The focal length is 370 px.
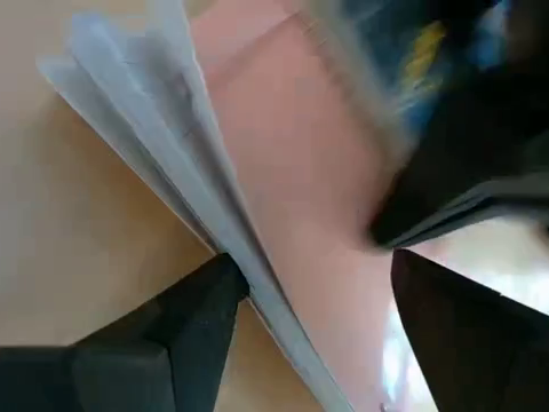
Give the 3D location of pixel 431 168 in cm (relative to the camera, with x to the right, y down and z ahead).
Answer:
(7.2, -1.7, 16.5)

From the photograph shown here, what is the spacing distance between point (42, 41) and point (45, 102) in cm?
2.1

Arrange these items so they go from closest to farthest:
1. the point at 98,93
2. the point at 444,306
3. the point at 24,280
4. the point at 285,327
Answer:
the point at 444,306
the point at 24,280
the point at 98,93
the point at 285,327

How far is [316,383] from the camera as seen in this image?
0.151m

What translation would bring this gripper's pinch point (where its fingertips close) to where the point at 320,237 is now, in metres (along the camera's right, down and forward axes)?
(0.006, -0.004, 0.063)

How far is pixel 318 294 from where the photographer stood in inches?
6.43

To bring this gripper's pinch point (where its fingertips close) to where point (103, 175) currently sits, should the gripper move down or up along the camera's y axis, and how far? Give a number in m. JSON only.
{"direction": "up", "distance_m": 0.028}

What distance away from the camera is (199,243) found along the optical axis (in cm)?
13.6

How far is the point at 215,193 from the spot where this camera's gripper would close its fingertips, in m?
0.051

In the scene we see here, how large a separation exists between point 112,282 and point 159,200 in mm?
31

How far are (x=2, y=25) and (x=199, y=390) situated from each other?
0.395 feet

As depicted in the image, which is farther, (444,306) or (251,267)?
(251,267)

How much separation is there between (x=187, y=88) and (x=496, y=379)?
12.9 centimetres

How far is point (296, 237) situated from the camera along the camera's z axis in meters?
0.163

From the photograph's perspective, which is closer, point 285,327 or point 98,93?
point 98,93

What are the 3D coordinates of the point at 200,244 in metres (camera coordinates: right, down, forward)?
(-0.027, 0.014, 0.136)

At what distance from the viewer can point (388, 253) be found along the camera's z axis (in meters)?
0.198

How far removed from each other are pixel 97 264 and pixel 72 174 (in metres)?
0.029

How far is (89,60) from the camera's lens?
12.4 cm

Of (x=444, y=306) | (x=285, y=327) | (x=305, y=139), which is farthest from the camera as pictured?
(x=305, y=139)

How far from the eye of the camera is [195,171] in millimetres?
134

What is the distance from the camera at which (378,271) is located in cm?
19.0

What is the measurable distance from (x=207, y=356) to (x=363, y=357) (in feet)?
0.377

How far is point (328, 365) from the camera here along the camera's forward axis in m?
0.158

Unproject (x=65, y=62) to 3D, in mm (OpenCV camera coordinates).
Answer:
(-68, -47, 122)

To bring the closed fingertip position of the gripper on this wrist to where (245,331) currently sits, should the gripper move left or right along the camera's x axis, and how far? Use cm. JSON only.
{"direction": "left", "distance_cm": 2.6}

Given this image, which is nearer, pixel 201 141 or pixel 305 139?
pixel 201 141
